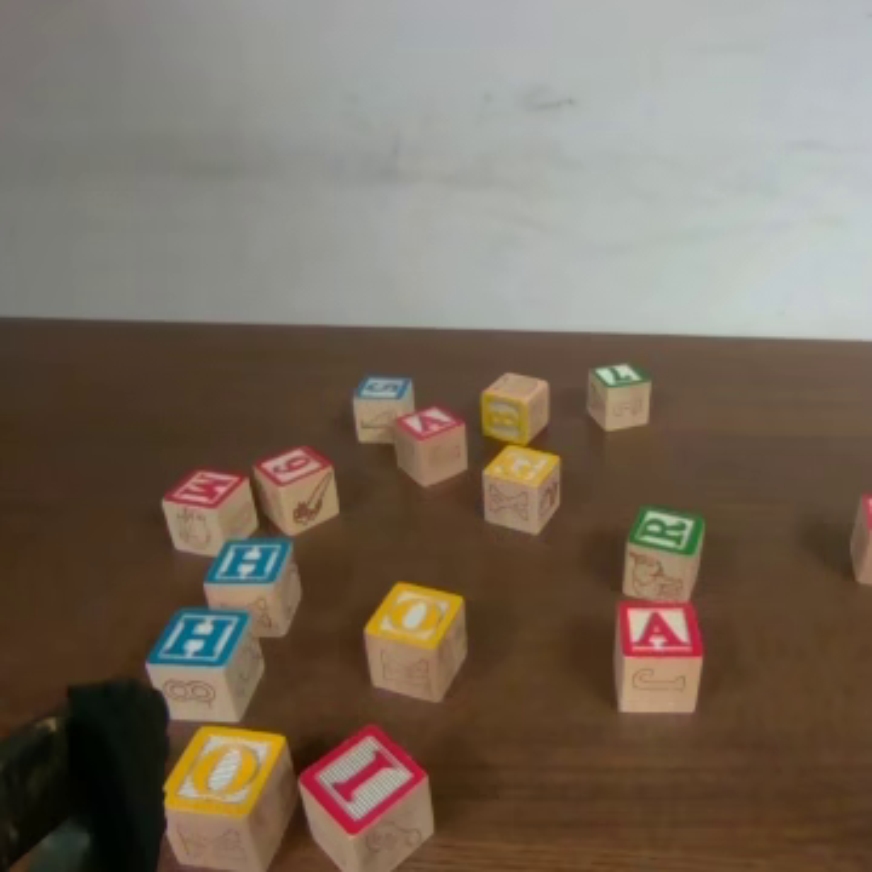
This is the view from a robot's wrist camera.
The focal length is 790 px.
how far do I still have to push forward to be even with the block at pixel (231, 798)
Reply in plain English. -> The along-axis distance from the fingertips to the block at pixel (231, 798) works out to 3.7 inches.
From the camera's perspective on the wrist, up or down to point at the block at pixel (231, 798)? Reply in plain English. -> Going by the hand-eye camera, the hand must shift toward the block at pixel (231, 798) down.
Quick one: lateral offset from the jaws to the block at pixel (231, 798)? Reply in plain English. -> The sideways correction needed to align the end effector with the block at pixel (231, 798) is 3.8 inches to the left.
